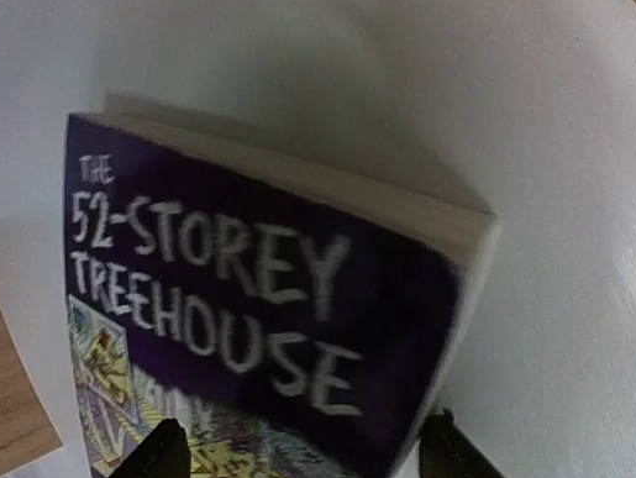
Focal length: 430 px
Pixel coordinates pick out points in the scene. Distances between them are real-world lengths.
What distance is there between pixel (132, 157) and pixel (456, 242)? Answer: 0.076 metres
Distance of pixel (523, 229) from the lens? Answer: 0.077 metres
Tell me if pixel (132, 157) is farther away than pixel (374, 239). Write 1 for yes and 0 for no. Answer: 1
How far into the scene is pixel (48, 266), counting from the camera? Answer: 0.191 metres
